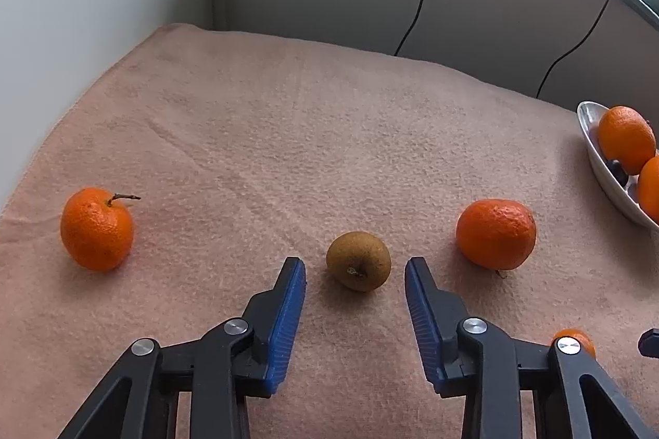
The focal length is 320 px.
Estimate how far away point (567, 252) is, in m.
0.172
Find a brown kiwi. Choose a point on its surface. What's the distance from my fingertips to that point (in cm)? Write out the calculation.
Where the fingertips would meet: pixel (355, 267), depth ≈ 13.1 cm
Brown kiwi: pixel (357, 256), depth ≈ 12.4 cm
Forward = object depth − fingertip depth = 12.4 − 13.1 = -0.7 cm
Right of the fingertips ≈ 0.1 cm
Down from the fingertips ≈ -0.6 cm
Distance = √(forward² + right² + down²) = √((-0.7)² + 0.1² + (-0.6)²) = 0.9 cm
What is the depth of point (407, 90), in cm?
24.3
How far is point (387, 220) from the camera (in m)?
0.161
